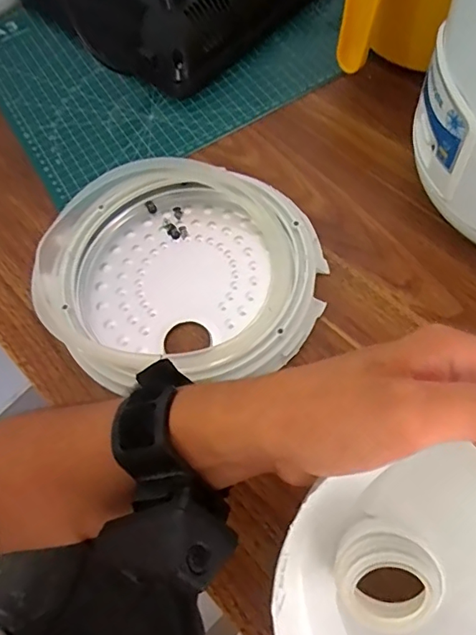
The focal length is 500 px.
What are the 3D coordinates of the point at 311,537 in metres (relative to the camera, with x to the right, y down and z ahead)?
(0.035, 0.104, 0.235)

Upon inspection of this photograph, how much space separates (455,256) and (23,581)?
449mm

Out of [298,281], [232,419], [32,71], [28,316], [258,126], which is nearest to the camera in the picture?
[232,419]

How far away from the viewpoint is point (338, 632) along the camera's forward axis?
0.806 ft

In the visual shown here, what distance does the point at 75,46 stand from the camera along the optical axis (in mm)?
510

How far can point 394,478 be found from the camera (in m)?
0.23

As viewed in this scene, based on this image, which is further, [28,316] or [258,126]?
[258,126]

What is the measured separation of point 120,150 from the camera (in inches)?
17.70

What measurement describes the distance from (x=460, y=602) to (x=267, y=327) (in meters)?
0.18

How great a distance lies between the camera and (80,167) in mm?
443

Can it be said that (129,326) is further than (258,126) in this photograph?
No

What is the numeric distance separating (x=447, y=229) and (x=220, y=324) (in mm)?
189

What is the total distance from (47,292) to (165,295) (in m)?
0.09

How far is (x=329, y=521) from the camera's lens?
234 millimetres

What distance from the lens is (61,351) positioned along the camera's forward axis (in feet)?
1.21

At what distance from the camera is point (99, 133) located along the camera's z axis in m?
0.46

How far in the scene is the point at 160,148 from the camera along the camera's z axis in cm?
44.5

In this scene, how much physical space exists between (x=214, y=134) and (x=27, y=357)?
245 mm

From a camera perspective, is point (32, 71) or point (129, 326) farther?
point (32, 71)

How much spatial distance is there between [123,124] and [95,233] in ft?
0.41

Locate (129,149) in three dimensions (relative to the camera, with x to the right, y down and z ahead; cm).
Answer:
(-9.7, -14.9, 44.7)

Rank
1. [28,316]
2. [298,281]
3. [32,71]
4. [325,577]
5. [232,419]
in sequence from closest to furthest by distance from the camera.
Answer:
[232,419] < [325,577] < [298,281] < [28,316] < [32,71]

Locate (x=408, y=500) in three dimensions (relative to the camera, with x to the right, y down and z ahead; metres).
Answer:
(0.078, 0.083, 0.225)
